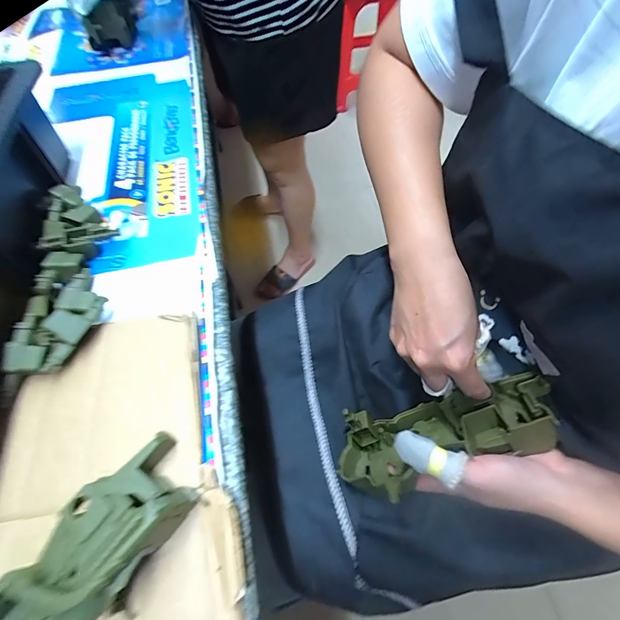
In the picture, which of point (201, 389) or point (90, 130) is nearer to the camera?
point (201, 389)

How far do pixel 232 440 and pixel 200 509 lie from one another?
0.04 meters

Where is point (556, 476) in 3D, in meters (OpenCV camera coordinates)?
(0.175, 0.118, 0.250)

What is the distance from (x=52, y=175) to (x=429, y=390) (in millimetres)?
400

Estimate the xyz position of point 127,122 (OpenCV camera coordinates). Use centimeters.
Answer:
(-22.6, -23.2, 41.4)

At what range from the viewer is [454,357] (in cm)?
24.3

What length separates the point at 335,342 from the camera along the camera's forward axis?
0.40m

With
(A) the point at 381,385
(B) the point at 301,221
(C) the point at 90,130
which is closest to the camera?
(A) the point at 381,385

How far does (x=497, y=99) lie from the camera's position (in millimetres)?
225

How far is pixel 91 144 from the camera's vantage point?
0.44 m

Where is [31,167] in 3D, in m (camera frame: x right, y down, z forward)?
(-0.258, -0.132, 0.310)

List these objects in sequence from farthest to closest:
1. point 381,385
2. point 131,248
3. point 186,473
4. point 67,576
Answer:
point 381,385
point 131,248
point 186,473
point 67,576

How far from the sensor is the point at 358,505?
32.1 cm

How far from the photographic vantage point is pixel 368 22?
4.536ft

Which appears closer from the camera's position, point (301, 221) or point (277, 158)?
point (277, 158)

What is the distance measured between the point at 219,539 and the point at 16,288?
0.24 meters

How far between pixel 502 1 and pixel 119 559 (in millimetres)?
368

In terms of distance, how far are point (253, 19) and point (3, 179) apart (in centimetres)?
41.8

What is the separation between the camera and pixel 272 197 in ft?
4.12

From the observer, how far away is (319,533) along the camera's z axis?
318 millimetres

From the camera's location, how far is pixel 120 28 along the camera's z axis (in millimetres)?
469

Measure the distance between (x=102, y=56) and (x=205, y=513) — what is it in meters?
0.61

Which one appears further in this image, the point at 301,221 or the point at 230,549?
the point at 301,221
